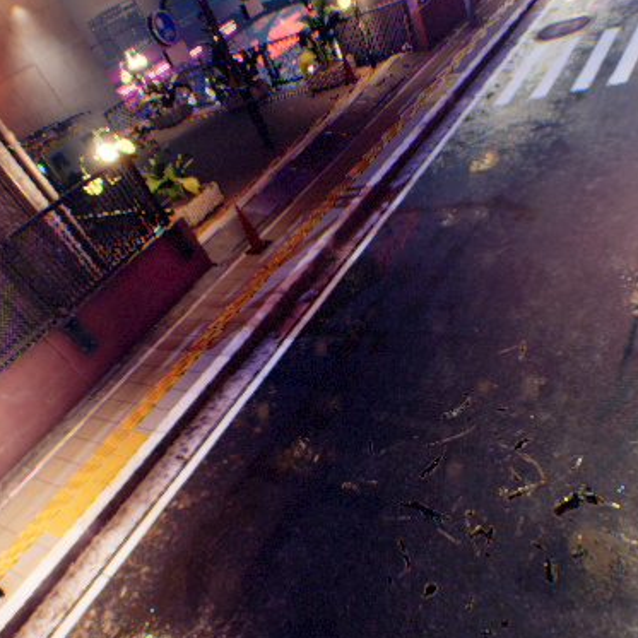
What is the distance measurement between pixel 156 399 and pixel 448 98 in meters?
9.09

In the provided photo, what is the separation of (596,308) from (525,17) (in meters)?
13.0

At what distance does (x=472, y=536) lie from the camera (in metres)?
4.23

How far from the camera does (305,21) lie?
16087 mm

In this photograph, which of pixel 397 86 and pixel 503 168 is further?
pixel 397 86

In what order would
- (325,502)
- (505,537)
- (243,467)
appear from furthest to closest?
(243,467), (325,502), (505,537)

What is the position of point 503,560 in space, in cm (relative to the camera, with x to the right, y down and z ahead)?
(146, 190, 396)

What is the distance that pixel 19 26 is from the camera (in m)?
26.6

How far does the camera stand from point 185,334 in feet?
28.4

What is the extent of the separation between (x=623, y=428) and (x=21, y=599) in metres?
6.08

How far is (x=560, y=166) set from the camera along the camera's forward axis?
8.57 meters

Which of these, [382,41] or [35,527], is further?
[382,41]

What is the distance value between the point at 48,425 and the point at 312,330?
3.87 meters

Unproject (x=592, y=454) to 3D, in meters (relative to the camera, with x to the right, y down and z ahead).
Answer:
(2.36, 1.17, 4.37)

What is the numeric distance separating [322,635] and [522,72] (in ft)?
40.6

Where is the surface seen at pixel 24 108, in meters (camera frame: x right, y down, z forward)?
(-12.37, -8.65, 26.62)

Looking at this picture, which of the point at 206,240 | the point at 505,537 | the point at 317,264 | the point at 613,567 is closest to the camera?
the point at 613,567

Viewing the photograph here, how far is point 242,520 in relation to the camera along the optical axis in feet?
17.8

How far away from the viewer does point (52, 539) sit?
6088 millimetres

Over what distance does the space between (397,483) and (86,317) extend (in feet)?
17.9

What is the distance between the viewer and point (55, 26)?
2777 centimetres

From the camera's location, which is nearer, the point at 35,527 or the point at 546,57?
the point at 35,527

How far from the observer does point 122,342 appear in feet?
28.8
